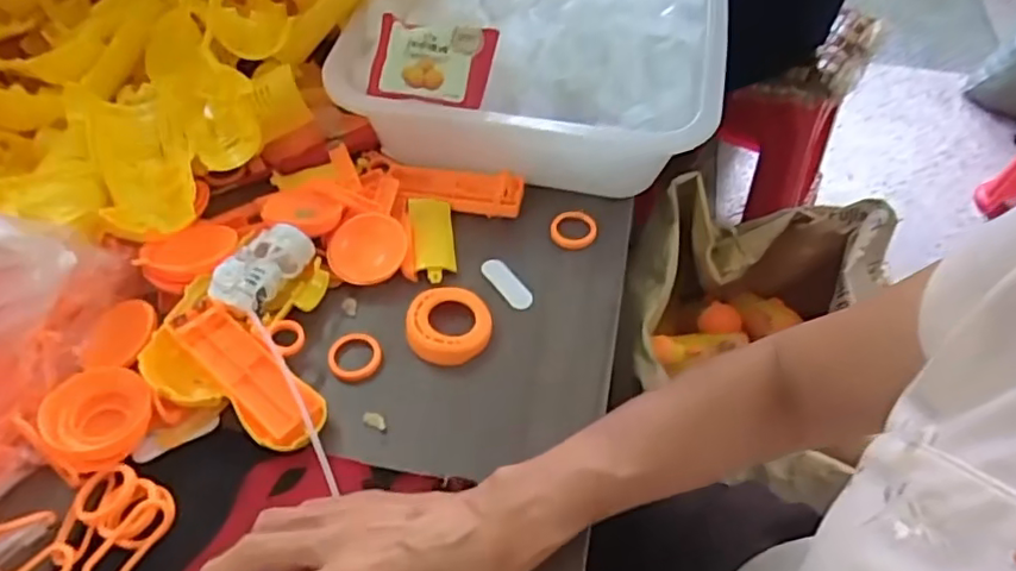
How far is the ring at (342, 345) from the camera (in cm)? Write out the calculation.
Endpoints: (327, 357), (383, 357)
Physical size ~ 3.7 cm
Size in the image = 383 - 327 = 56 px
Focal length ~ 690 px
Depth = focal length * physical size / size in the image = 690 * 3.7 / 56 = 45.6 cm
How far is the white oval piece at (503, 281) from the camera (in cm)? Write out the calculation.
Endpoints: (486, 260), (528, 308)
Physical size ~ 4.7 cm
Size in the image = sqrt((528 - 486)**2 + (308 - 260)**2) = 64 px
Depth = focal length * physical size / size in the image = 690 * 4.7 / 64 = 50.7 cm
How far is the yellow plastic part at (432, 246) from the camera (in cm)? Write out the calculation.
Endpoints: (428, 198), (438, 283)
Physical size ~ 6.4 cm
Size in the image = sqrt((438 - 428)**2 + (283 - 198)**2) = 86 px
Depth = focal length * physical size / size in the image = 690 * 6.4 / 86 = 51.3 cm
